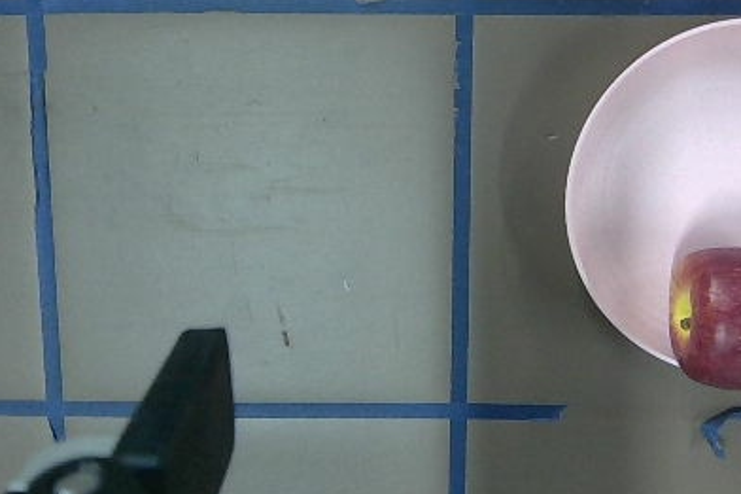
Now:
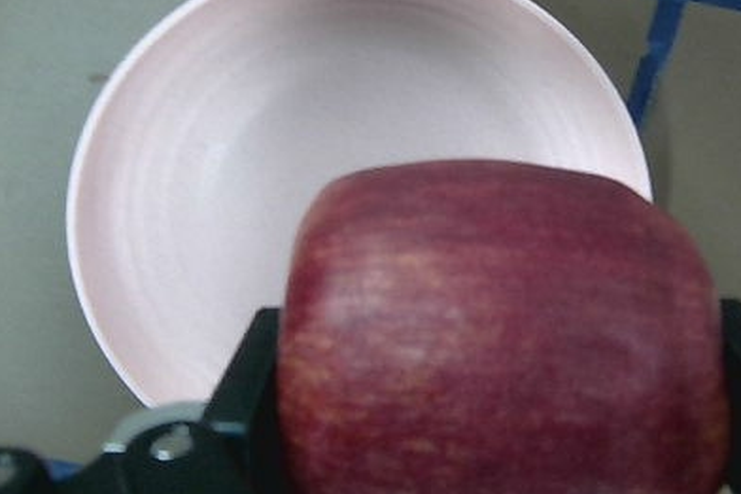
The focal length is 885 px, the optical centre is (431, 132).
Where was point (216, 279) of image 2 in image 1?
[640, 250]
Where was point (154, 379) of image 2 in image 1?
[621, 319]
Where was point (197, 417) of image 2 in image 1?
on the gripper
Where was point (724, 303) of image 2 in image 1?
on the gripper
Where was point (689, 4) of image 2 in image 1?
out of view
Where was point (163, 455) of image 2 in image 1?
on the gripper
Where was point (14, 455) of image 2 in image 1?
on the gripper
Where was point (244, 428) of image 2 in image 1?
on the gripper
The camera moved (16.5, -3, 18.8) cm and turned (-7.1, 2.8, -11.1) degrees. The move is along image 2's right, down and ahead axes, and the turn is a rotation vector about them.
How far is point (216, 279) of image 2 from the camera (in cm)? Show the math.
Same point in image 1: (640, 250)
Lens distortion: small
Corrected for the turn = (640, 250) rotated by (7.1, -2.8, 11.1) degrees = (577, 173)
Shift in x = 577 − 216 = 361 px
Pixels from centre = 577 − 431 = 146 px
Depth = (focal length × move right − pixels from centre × move ahead) ÷ shift = (885 × 16.5 − 146 × 18.8) ÷ 361 = (14602.5 − 2744.8) ÷ 361 = 11857.7 ÷ 361 = 32.8 cm
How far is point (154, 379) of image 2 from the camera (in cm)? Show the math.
Same point in image 1: (621, 319)
Lens distortion: small
Corrected for the turn = (621, 319) rotated by (7.1, -2.8, 11.1) degrees = (545, 234)
Shift in x = 545 − 154 = 391 px
Pixels from centre = 545 − 431 = 114 px
Depth = (focal length × move right − pixels from centre × move ahead) ÷ shift = (885 × 16.5 − 114 × 18.8) ÷ 391 = (14602.5 − 2143.2) ÷ 391 = 12459.3 ÷ 391 = 31.9 cm
